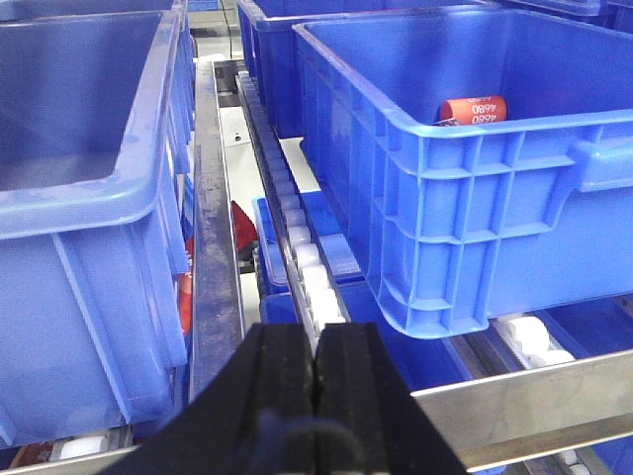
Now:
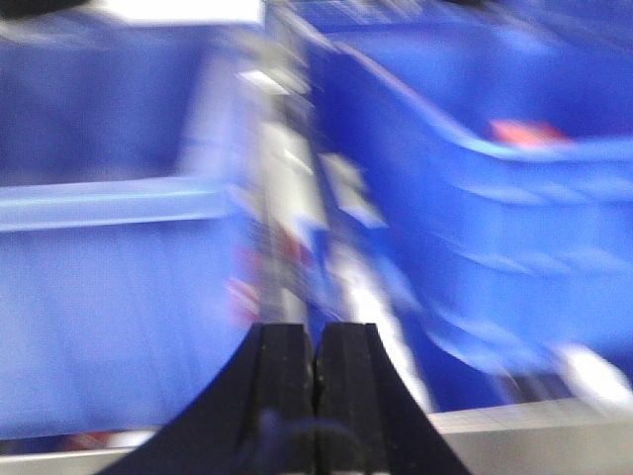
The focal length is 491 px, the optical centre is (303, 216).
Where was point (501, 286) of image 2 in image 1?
[447, 262]
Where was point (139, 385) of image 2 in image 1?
[84, 391]
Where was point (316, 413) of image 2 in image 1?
on the gripper
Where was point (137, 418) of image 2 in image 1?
[85, 423]
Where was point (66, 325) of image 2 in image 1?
out of view
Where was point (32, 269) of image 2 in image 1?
out of view
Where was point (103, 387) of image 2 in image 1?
[44, 396]
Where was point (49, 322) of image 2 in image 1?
out of view
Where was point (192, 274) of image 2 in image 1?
[134, 275]
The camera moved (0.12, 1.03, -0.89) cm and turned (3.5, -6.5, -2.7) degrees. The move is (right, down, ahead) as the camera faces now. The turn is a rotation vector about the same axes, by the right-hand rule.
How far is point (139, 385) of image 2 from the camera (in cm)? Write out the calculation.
Same point in image 1: (84, 391)
Lens distortion: small
Without the rotation = (84, 391) rotated by (-3.5, 6.5, 2.7) degrees = (135, 408)
Disparity in y = 408 - 385 = 23 px
Pixels from centre = 408 - 216 = 192 px
Depth = (focal length * move down - pixels from centre * move ahead) / disparity = (491 * 1.03 - 192 * (-0.89)) / 23 = (505.73 - (-170.88)) / 23 = 676.61 / 23 = 29.4 cm
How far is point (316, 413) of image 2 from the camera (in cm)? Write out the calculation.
Same point in image 1: it moves with the camera, so can't triangulate
Depth by eye: about 8.4 cm
